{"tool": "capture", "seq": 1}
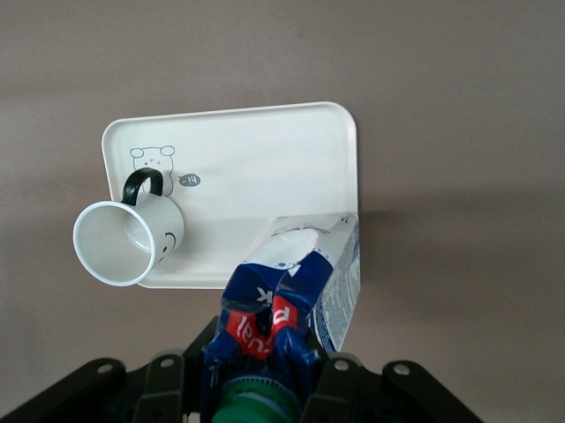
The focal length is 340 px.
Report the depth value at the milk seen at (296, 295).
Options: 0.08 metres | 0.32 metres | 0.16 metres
0.16 metres
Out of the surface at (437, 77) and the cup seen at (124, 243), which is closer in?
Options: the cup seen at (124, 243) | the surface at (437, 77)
the surface at (437, 77)
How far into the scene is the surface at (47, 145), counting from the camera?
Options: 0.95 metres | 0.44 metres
0.44 metres
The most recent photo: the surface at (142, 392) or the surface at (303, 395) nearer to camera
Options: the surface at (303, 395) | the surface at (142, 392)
the surface at (142, 392)
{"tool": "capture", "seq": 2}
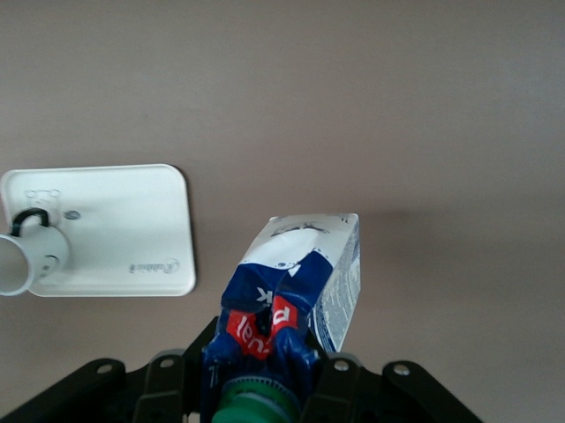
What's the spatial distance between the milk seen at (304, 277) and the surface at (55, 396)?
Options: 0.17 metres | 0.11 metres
0.11 metres
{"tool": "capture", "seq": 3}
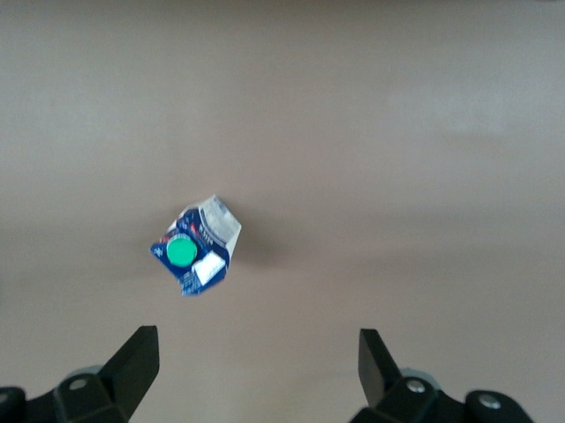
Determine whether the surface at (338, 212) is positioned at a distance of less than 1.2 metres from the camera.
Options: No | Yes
Yes
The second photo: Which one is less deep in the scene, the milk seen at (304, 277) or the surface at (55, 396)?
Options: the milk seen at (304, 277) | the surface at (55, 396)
the surface at (55, 396)
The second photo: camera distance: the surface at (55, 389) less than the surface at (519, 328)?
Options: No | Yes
Yes
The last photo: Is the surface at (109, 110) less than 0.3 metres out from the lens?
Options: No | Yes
No
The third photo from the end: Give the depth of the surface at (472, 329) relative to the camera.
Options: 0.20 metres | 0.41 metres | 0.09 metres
0.41 metres
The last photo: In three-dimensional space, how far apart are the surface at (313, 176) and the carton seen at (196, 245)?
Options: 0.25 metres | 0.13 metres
0.25 metres
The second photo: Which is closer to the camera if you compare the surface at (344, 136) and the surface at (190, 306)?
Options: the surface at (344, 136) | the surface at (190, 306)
the surface at (344, 136)
